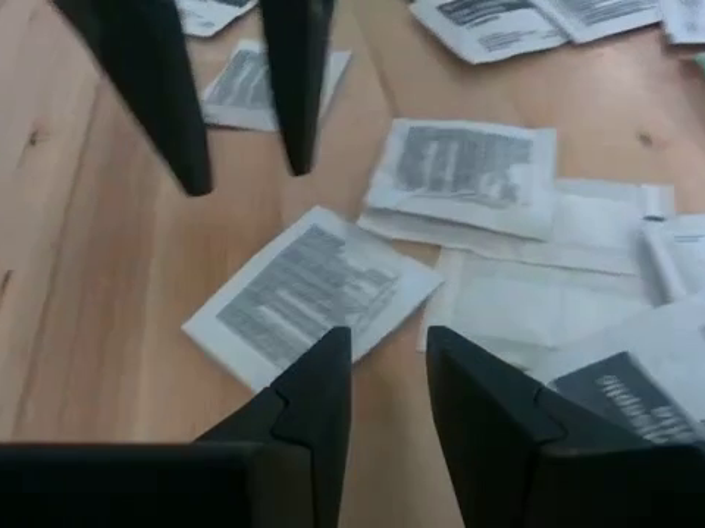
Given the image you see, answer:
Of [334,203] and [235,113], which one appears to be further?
[235,113]

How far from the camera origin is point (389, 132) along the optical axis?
173 millimetres

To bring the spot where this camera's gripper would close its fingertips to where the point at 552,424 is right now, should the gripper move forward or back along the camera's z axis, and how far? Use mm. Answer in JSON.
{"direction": "back", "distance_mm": 47}

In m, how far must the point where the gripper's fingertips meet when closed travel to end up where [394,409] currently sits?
0.018

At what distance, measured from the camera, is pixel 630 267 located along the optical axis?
0.129 m

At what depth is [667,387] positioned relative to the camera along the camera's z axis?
0.110m

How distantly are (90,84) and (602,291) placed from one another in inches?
8.98

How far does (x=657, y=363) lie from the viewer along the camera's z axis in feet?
0.371

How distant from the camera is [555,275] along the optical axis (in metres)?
0.131

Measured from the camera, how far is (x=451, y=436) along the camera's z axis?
8.9 centimetres

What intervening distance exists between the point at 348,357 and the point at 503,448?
0.119 feet

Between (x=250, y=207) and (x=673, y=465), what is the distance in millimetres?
142

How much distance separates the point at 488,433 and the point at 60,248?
153 mm

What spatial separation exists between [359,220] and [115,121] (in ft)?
0.402

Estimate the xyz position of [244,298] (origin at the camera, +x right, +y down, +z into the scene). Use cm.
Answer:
(-3.2, 1.0, 14.0)

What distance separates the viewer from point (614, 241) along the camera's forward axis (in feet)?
0.441

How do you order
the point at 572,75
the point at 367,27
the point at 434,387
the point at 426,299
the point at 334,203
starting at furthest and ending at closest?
the point at 367,27
the point at 572,75
the point at 334,203
the point at 426,299
the point at 434,387

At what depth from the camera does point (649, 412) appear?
0.107 meters

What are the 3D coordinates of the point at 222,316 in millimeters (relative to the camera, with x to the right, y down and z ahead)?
(-38, 15, 138)

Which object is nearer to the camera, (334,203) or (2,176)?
(334,203)

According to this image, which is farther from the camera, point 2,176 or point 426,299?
point 2,176

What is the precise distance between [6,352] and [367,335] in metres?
0.109

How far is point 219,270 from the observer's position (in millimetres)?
147

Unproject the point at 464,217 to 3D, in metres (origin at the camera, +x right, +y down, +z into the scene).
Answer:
(0.035, -0.014, 0.147)

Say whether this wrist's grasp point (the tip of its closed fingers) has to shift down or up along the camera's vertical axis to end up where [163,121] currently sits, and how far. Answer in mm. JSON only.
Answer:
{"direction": "up", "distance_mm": 58}

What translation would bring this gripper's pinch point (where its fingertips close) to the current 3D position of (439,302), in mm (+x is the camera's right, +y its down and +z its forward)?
(15, -9, 22)

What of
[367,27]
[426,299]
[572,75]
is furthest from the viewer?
[367,27]
